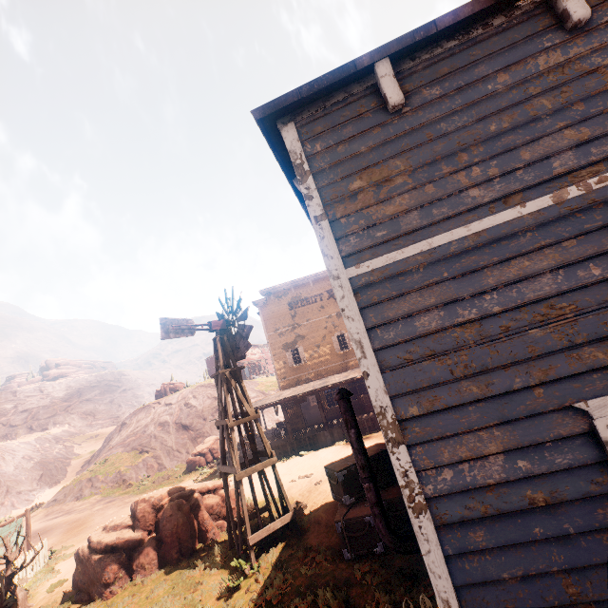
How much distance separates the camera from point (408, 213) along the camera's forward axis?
3.05 metres

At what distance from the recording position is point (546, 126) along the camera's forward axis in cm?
286

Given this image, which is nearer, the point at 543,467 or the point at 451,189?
the point at 543,467

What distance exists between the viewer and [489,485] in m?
2.48

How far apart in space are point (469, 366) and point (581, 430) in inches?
35.4

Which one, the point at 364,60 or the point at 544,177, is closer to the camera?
the point at 544,177

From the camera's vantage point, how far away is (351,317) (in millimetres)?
2975

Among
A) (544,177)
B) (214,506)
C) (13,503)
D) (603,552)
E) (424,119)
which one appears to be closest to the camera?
(603,552)

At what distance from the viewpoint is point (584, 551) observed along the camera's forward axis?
226 centimetres

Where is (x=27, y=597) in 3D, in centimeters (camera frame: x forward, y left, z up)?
(985, 897, -950)

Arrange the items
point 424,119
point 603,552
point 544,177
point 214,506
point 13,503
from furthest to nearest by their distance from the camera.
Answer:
point 13,503, point 214,506, point 424,119, point 544,177, point 603,552

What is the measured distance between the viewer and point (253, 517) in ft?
33.3

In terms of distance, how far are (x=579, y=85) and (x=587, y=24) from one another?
669 millimetres

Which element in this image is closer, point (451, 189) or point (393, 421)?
point (393, 421)

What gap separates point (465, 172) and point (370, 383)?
2252 millimetres

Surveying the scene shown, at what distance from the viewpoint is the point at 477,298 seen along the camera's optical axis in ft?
9.04

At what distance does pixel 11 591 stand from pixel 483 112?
56.3ft

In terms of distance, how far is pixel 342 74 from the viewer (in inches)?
128

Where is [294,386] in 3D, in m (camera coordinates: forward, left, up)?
(24.70, 0.73, -6.68)

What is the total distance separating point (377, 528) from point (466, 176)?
3.92 metres

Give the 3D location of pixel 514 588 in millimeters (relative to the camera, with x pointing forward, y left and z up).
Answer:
(2326, -1610, -2177)

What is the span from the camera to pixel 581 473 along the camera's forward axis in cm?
235

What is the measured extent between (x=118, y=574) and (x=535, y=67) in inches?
565
